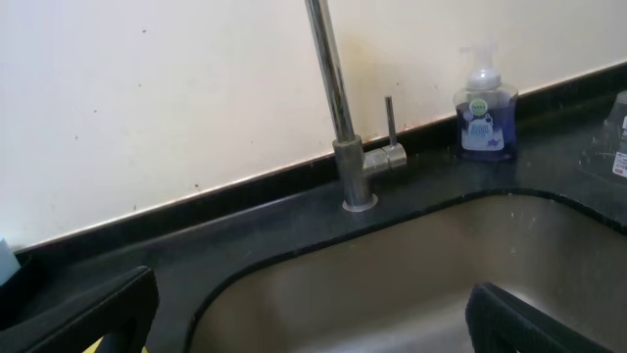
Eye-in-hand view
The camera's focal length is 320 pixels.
To get the soap bottle located at (484, 101) sliding away from the faucet located at (360, 165), which side of it do I hit, left or right, camera view?
left

To get the soap bottle located at (484, 101) more centred, should the arm rotate the camera a bit right?
yes

